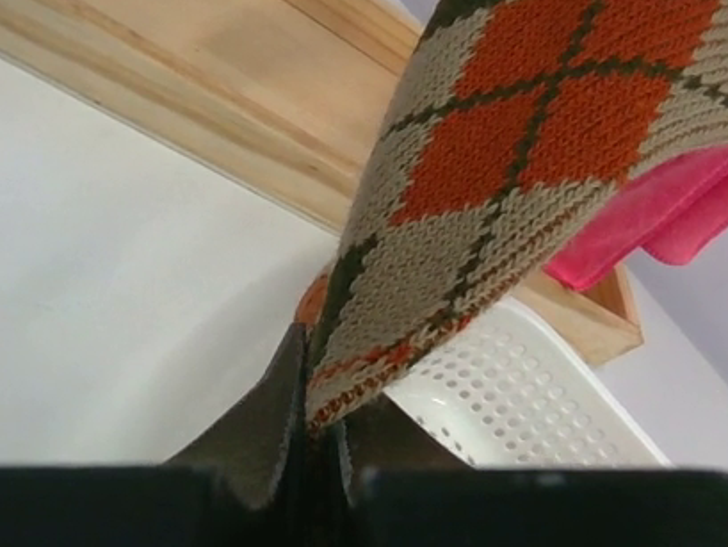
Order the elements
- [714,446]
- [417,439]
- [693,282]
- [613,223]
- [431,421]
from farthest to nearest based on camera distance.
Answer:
1. [693,282]
2. [714,446]
3. [613,223]
4. [431,421]
5. [417,439]

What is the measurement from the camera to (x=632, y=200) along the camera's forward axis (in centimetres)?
48.6

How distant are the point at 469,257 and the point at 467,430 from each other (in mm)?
373

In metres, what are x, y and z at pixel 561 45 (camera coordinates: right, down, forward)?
(0.028, -0.032, 0.097)

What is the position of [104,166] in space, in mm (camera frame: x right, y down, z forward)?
(-145, -60, 378)

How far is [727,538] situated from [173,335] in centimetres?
34.1

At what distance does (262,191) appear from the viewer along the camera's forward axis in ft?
1.46

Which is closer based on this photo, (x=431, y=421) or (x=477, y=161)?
(x=477, y=161)

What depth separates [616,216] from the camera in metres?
0.49

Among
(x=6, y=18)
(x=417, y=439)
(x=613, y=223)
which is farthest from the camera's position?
(x=613, y=223)

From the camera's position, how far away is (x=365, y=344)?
0.10 metres

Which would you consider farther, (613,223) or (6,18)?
(613,223)

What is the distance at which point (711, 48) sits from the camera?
0.10 meters

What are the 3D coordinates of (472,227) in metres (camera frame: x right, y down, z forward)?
(0.015, -0.006, 0.096)

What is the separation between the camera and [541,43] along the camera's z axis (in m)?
0.10

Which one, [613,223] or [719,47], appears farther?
[613,223]

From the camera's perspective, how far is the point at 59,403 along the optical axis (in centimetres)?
30.0

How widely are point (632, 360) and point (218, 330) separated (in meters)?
0.43

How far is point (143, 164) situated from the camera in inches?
15.64

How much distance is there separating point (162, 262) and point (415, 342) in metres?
0.30

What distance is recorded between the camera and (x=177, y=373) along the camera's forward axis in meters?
0.34

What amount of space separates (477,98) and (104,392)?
0.872 ft

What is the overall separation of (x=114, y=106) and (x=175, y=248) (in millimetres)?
94
